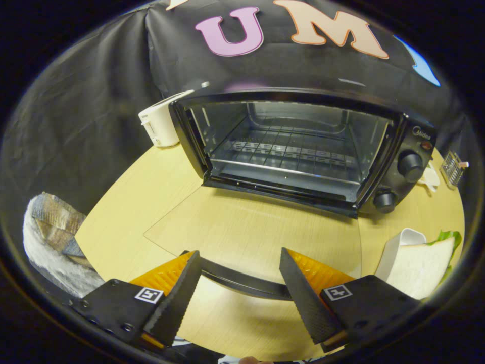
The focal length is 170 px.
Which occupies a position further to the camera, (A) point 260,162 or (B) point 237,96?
(A) point 260,162

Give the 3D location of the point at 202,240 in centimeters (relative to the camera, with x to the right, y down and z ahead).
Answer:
(-6.2, 10.3, 24.0)

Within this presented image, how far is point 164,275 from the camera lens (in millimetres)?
87

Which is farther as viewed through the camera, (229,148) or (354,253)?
(229,148)

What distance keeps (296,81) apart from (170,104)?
17.7 centimetres

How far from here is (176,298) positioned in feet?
0.219

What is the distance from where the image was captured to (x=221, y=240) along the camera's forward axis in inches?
9.30

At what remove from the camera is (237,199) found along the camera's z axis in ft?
0.954

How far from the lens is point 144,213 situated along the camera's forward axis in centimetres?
30.1

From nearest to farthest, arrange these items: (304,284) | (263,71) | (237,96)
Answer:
1. (304,284)
2. (237,96)
3. (263,71)

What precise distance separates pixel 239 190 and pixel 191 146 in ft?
0.371

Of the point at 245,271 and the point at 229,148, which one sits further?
the point at 229,148

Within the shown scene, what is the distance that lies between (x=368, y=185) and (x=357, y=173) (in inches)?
1.68

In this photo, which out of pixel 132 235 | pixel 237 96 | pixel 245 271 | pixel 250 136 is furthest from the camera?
pixel 250 136

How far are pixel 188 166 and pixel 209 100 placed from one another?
0.248 metres

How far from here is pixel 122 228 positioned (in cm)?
27.8

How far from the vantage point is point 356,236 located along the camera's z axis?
7.81 inches

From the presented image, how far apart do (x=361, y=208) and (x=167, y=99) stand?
2.309 feet

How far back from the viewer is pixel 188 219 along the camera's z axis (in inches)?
10.77

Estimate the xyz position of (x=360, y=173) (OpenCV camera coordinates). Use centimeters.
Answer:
(17.2, -1.5, 19.8)

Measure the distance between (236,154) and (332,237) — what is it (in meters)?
0.249

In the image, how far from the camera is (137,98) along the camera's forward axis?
57.3cm

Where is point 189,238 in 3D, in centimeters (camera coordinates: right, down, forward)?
(-8.6, 10.4, 24.5)
